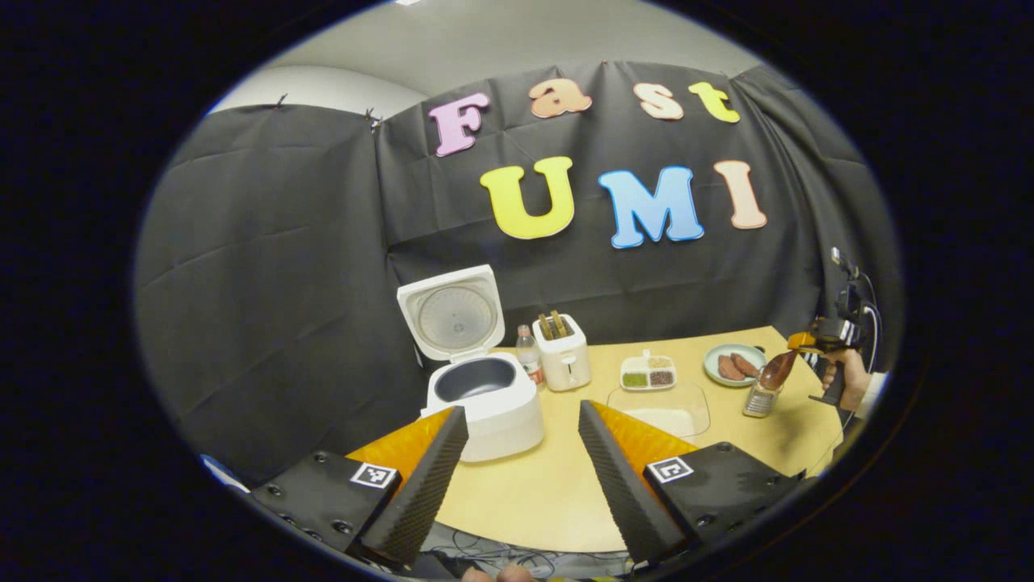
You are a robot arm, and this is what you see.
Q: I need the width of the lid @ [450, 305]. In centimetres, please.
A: 25.3
